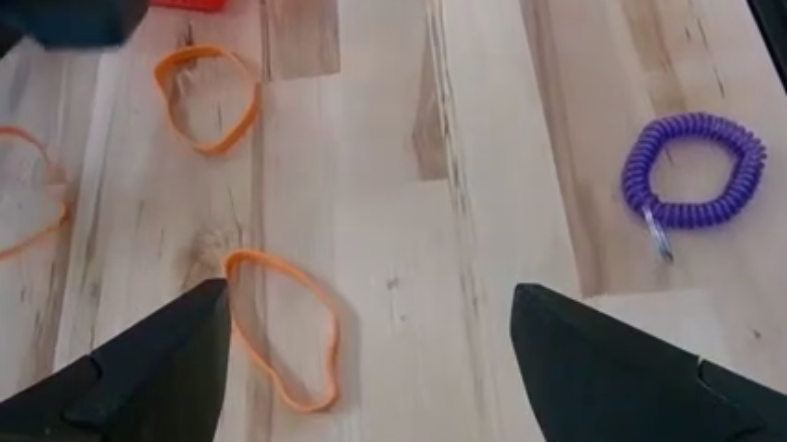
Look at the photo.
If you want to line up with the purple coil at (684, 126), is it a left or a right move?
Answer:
Right.
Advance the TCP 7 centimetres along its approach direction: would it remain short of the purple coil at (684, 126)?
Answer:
Yes.
